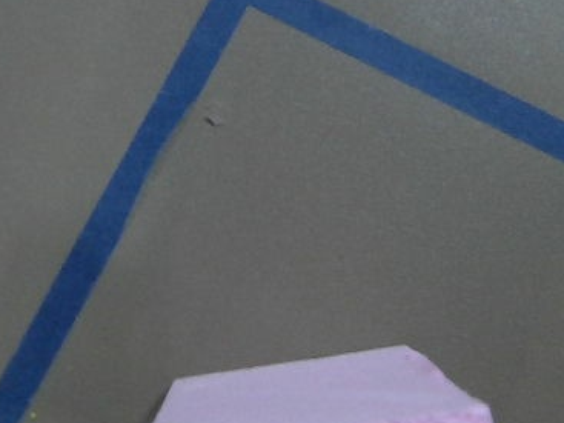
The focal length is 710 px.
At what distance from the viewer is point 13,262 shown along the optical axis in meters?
0.18

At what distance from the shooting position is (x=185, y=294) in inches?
7.32

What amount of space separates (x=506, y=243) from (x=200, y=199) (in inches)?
3.20

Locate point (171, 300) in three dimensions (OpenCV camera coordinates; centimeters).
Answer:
(-2.9, 2.3, 18.6)

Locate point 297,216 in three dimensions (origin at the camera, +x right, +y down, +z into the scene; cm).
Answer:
(0.4, 0.1, 18.8)

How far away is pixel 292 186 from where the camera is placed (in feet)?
0.62

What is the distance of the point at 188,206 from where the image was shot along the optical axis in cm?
18.6

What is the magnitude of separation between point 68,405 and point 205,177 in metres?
0.07

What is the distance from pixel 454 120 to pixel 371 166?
26 millimetres

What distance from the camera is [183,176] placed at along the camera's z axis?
18.6cm

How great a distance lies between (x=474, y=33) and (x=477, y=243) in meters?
0.06

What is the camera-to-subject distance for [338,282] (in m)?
0.19

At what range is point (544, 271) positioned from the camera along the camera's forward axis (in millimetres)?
191

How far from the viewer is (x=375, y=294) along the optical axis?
18.9 centimetres

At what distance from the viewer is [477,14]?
0.19 m

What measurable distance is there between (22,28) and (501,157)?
0.13 meters

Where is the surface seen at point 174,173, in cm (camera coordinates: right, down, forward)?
(-2.8, -1.0, 18.6)

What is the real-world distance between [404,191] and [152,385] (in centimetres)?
8.2
